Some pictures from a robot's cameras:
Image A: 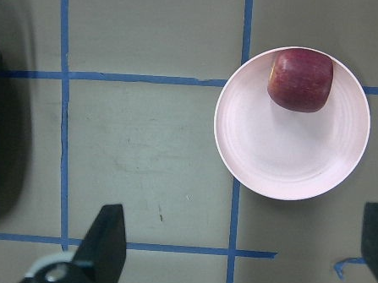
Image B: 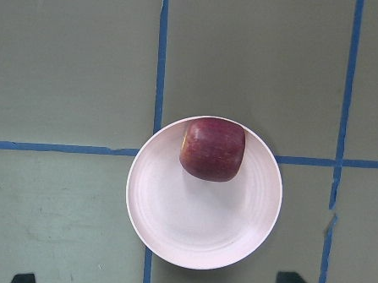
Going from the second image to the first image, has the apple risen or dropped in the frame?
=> Risen.
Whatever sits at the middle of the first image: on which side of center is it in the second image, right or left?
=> Left.
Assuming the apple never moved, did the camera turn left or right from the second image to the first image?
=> Left.
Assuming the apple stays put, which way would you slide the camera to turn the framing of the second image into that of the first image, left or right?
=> Left.
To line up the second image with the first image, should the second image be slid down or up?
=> Up.
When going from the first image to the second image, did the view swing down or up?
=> Up.
